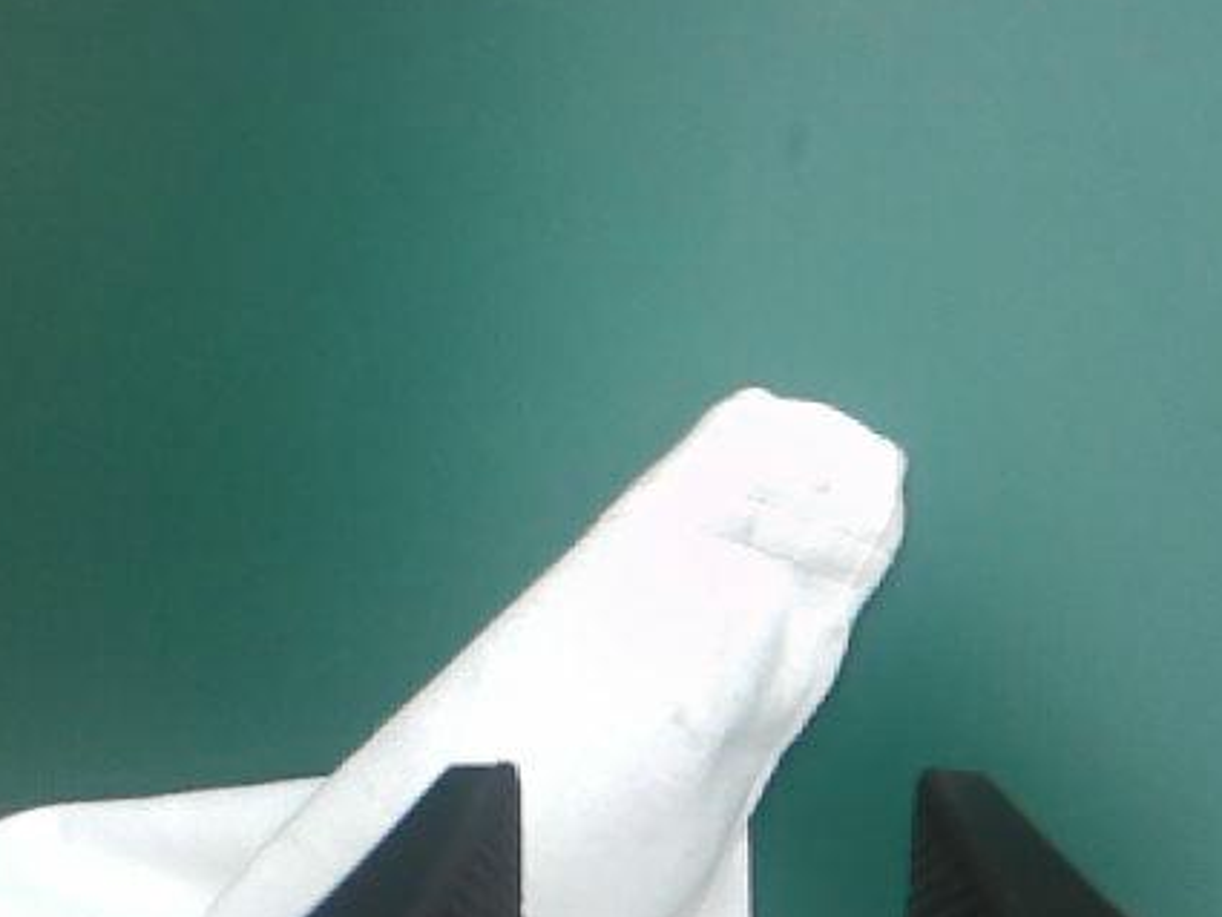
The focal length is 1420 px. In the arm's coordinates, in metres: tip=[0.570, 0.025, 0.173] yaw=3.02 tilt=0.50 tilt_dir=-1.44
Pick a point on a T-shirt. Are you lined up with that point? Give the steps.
T-shirt: pixel (703, 593)
Going straight down, the gripper lands at: (783, 790)
Gap right in the image ≈ -0.011 m
Gap up in the image ≈ 0.028 m
Image right, in the arm's axes = (cos(yaw), sin(yaw)) = (cos(3.02), sin(3.02)) = (-0.993, 0.121)
Image up, in the arm's axes = (-sin(yaw), cos(yaw)) = (-0.121, -0.993)
Move = gap right × image right + gap up × image up = -0.011 × (-0.993, 0.121) + 0.028 × (-0.121, -0.993) = (0.008, -0.029) m
Goal = tip + move = (0.570, 0.025) + (0.008, -0.029) = (0.578, -0.004) m
Distance to move = √(0.008² + (-0.029)²) = 0.030 m
Lined up (within 0.02 m)? 0.030 ≥ 0.02, so no
